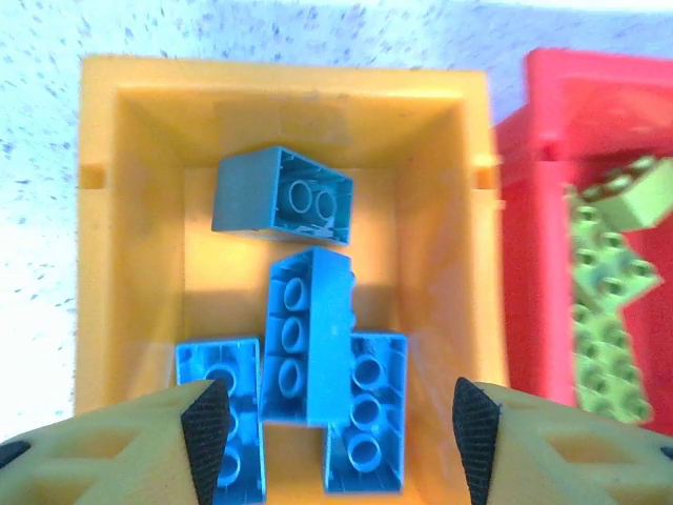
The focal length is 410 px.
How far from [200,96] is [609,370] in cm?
20.2

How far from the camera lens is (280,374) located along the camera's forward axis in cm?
15.3

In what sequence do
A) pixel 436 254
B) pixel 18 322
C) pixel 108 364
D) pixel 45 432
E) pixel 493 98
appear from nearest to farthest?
pixel 45 432
pixel 108 364
pixel 436 254
pixel 18 322
pixel 493 98

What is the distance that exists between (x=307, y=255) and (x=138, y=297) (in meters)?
0.062

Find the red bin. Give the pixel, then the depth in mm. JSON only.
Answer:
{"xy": [531, 210], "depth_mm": 128}

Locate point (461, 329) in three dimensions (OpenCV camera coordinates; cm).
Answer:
(3.9, 2.4, 12.8)

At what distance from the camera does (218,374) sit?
0.159 m

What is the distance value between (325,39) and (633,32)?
176 millimetres

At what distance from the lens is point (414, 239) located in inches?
6.68

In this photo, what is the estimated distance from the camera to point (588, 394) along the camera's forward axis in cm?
18.2

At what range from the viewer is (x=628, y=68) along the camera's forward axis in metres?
0.134

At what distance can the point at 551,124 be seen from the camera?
0.418ft

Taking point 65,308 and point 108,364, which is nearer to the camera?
point 108,364

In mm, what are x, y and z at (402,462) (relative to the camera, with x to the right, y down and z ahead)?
(27, 85, 165)

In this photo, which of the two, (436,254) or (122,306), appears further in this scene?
(436,254)

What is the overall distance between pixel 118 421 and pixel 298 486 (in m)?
0.135

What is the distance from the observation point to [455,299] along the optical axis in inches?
5.14

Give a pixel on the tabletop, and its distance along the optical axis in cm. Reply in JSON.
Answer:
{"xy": [37, 210], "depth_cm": 17.8}

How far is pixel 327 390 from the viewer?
0.468ft
